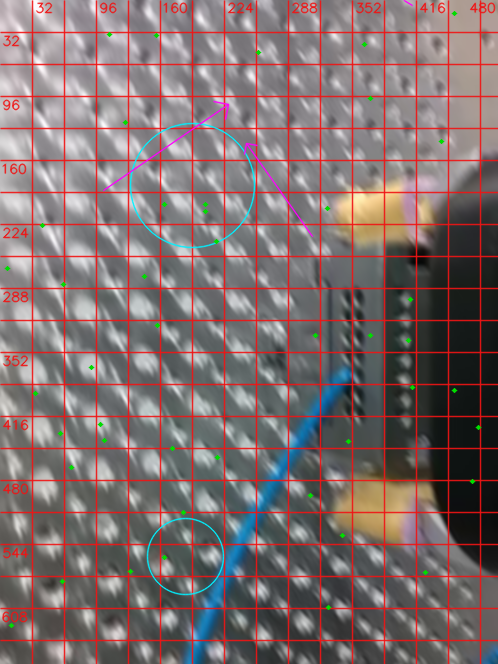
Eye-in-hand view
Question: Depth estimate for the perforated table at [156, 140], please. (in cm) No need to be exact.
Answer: 24

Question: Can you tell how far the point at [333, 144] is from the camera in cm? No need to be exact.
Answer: 27

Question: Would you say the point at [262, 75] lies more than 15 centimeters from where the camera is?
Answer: yes

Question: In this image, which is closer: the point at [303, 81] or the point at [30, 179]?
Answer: point at [30, 179]

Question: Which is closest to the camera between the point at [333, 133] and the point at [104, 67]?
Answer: point at [104, 67]

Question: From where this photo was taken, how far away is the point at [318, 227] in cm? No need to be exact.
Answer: 27

